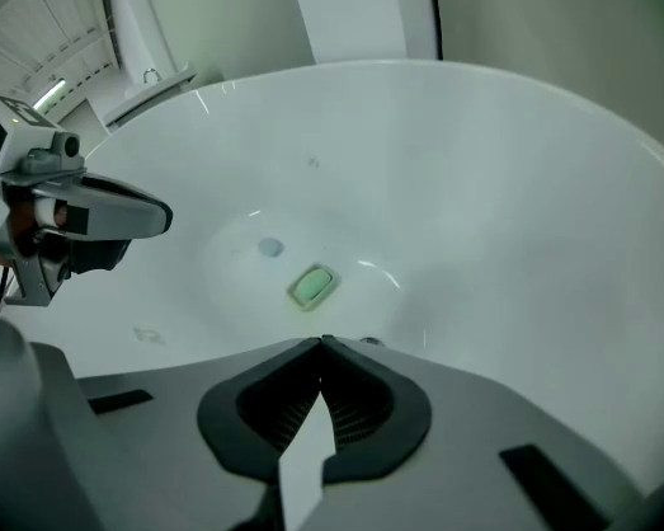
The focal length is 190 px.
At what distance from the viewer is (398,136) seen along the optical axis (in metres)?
0.26

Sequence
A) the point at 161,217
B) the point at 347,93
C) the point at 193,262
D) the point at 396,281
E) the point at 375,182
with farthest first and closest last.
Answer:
the point at 193,262, the point at 396,281, the point at 375,182, the point at 347,93, the point at 161,217

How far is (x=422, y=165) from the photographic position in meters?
0.27

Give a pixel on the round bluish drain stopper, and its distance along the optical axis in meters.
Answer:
(271, 249), 0.568 meters

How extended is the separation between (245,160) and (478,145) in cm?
62.9

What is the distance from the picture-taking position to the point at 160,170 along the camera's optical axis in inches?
19.05

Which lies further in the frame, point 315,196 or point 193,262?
point 193,262

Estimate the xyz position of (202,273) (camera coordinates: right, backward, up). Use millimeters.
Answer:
(-432, -566, -37)

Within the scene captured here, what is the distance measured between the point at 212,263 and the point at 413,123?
2.201 ft

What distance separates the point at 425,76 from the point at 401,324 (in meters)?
0.43

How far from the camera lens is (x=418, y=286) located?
1.353 feet

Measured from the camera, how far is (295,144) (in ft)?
1.34

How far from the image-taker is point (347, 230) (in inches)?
20.00

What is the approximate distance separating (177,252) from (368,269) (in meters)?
0.67

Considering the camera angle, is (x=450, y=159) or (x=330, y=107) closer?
(x=450, y=159)

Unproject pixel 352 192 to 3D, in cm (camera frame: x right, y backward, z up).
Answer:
(4.7, -41.0, 16.4)

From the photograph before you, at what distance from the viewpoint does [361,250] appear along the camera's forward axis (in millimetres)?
502

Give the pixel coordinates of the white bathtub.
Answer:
(524,233)

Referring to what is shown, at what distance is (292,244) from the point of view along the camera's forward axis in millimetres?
564
